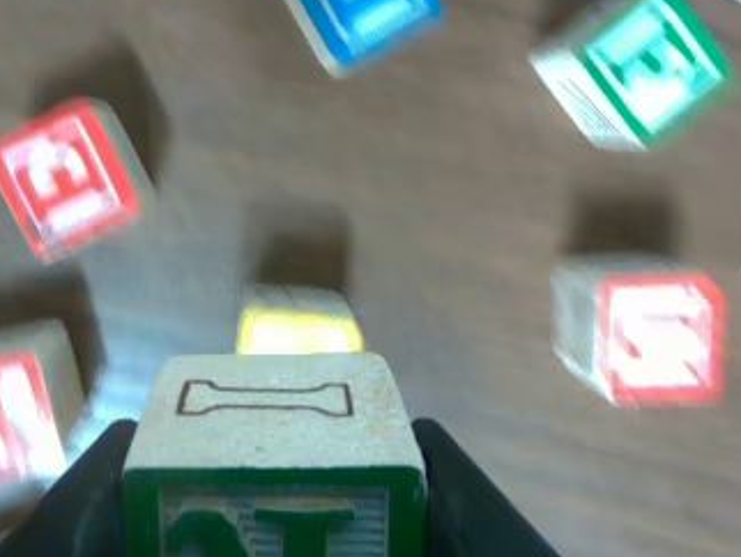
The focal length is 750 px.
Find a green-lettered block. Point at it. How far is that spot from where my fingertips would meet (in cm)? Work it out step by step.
Where the fingertips would meet: at (253, 463), depth ~ 9.5 cm
Green-lettered block: at (631, 67), depth ~ 18.5 cm
Forward = object depth - fingertip depth = 18.5 - 9.5 = 9.0 cm
Right of the fingertips ~ 9.3 cm
Down from the fingertips ~ -6.6 cm
Total distance = sqrt(forward**2 + right**2 + down**2) = sqrt(9.0**2 + 9.3**2 + (-6.6)**2) = 14.5 cm
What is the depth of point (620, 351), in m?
0.192
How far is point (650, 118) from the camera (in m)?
0.186
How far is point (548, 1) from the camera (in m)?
0.213
